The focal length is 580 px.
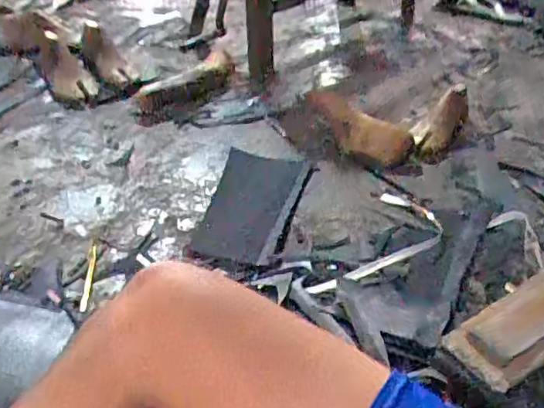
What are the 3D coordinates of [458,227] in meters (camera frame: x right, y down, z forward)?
(0.282, 0.036, 0.893)

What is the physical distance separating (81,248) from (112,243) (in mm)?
44

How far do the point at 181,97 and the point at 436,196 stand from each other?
0.496m

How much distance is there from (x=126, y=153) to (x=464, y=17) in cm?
117.0

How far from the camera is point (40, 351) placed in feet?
2.267

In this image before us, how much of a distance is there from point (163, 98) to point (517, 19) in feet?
3.914

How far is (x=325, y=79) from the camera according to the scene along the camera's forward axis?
1425 millimetres

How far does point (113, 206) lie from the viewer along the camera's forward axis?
35.43 inches

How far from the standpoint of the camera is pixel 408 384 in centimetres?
39.5

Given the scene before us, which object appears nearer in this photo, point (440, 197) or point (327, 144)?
point (440, 197)

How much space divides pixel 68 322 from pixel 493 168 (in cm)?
73.8

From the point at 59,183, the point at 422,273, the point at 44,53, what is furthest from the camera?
the point at 44,53

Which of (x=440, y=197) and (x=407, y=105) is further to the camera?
(x=407, y=105)

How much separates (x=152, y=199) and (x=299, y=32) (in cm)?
88.7

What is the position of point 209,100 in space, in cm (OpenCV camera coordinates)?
(-12.0, -19.7, 111.1)

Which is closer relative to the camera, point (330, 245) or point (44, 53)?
point (330, 245)

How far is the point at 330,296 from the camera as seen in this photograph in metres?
0.782

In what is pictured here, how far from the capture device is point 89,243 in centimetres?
83.8

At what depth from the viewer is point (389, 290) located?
2.615 ft

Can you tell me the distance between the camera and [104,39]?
3.717 ft

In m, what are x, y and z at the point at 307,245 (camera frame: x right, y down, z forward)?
(0.051, 0.061, 0.858)

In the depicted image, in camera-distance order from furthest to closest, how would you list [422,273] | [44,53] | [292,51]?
1. [292,51]
2. [44,53]
3. [422,273]

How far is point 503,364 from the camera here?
25.64 inches
